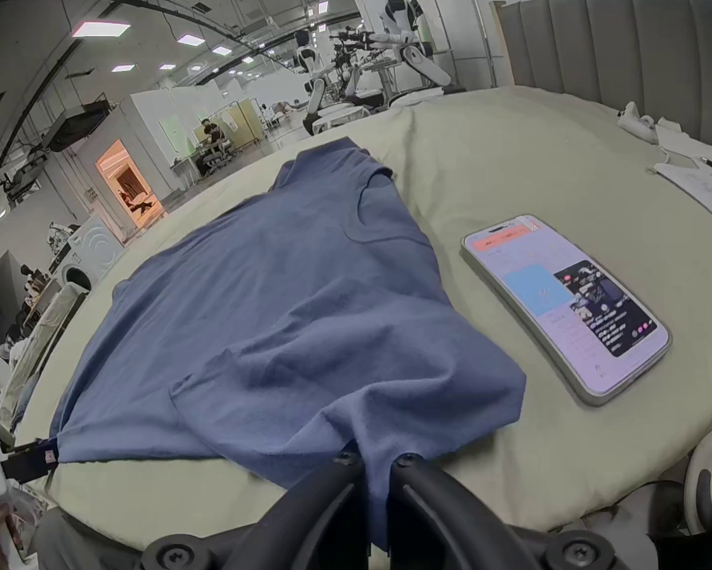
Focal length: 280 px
[request] How far away from the viewer does the surface at (x=577, y=413) sit? (in centimetres)
[reply] Roughly 9.2 cm
[request] Distance between the surface at (x=529, y=475) and the surface at (x=508, y=155) please
(in centimetres)
[reply] Roughly 35.6 cm
[request] Tell me how far into the scene the surface at (x=507, y=380) sits, measured from the camera. (in centimetres)
[reply] Roughly 9.0 cm
[request] Looking at this photo, would you say the surface at (x=508, y=155) is nearer to the camera than the surface at (x=279, y=310)?
[reply] No
[request] Compute the depth of the surface at (x=523, y=164) in camera coordinates. (in centimetres)
[reply] Roughly 27.8 cm
